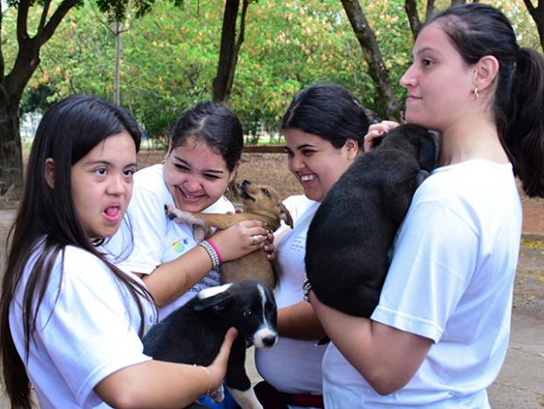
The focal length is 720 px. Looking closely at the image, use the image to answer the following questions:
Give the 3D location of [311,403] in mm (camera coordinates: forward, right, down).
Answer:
(2892, 160, 798)

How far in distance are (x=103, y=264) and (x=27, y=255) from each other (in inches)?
8.7

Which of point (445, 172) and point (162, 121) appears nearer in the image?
point (445, 172)

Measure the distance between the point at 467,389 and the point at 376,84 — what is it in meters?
11.1

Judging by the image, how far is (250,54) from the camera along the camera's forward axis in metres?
27.6

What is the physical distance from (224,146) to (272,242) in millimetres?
512

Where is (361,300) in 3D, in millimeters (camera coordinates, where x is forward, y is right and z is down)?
(2137, 266, 285)

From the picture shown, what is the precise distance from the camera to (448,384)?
82.6 inches

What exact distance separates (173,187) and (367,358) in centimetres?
148

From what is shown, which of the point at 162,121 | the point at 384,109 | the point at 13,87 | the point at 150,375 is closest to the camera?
the point at 150,375

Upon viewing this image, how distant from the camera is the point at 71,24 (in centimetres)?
3132

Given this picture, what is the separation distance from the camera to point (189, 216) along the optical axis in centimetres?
327

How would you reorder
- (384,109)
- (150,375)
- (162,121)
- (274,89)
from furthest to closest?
(162,121) > (274,89) > (384,109) > (150,375)

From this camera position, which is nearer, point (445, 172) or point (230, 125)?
point (445, 172)

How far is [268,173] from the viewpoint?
23.9m

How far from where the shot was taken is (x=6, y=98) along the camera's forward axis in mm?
16980

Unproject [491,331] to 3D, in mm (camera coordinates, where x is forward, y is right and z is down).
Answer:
(2136, 649, 375)

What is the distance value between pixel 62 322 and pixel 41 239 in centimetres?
31

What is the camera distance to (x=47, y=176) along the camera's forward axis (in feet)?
7.20

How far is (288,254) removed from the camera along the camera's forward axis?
3.13m

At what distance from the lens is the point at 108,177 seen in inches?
86.8

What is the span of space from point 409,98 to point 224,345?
1.07 meters
